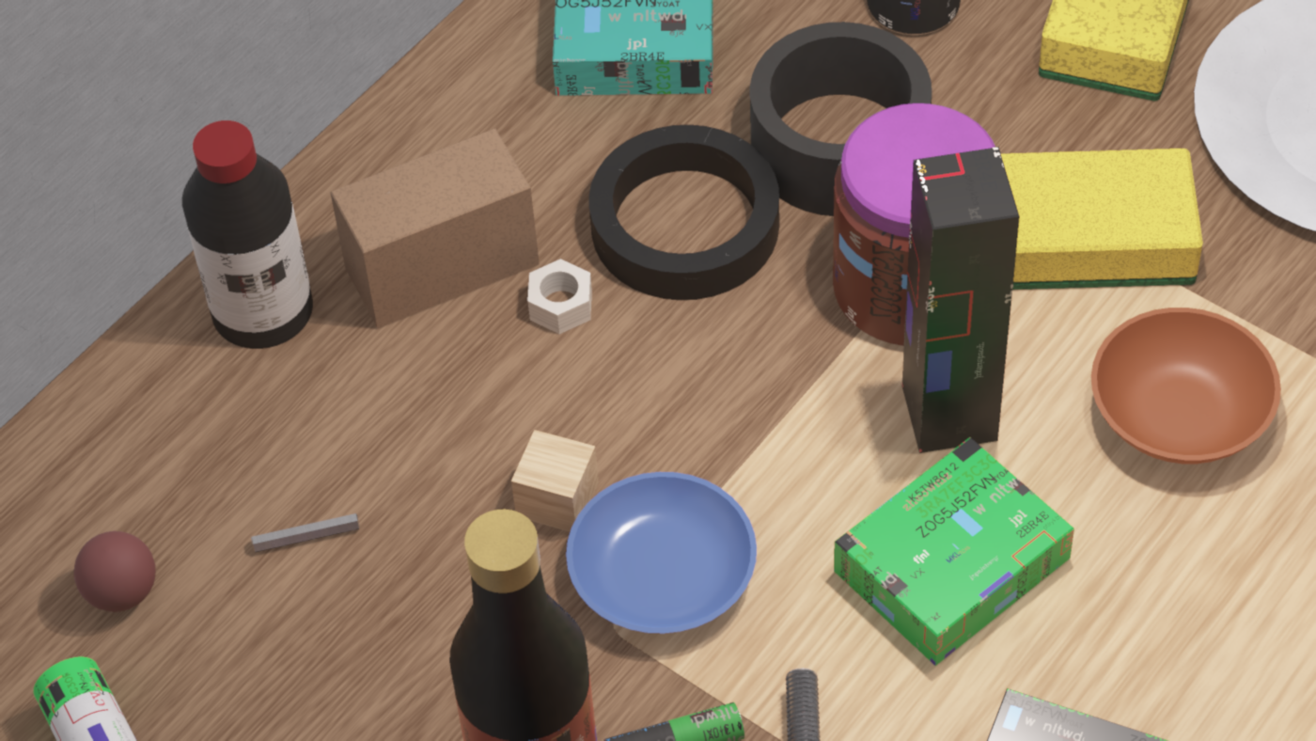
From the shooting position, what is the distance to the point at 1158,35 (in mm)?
1637

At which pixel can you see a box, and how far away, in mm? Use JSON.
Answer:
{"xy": [952, 550], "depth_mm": 1455}

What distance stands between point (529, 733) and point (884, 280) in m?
0.343

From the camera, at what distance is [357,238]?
153.6 cm

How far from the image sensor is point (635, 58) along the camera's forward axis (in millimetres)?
1649

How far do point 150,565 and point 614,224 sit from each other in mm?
308

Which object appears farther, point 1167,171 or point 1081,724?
point 1167,171

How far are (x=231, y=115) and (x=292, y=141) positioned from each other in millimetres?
71

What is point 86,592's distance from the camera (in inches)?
57.67

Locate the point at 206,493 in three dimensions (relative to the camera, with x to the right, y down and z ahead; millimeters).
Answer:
(-230, 63, 1527)

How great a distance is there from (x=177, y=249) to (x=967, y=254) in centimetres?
152.8

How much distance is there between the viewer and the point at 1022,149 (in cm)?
164.0

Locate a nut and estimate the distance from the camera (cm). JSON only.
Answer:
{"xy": [555, 282], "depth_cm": 158.8}

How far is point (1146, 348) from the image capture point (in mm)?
1541

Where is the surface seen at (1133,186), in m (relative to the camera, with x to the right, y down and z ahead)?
(0.250, -0.097, 1.576)

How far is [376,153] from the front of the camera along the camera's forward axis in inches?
65.16

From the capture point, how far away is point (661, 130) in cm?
162.6

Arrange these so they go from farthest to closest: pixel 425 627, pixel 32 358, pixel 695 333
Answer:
1. pixel 32 358
2. pixel 695 333
3. pixel 425 627
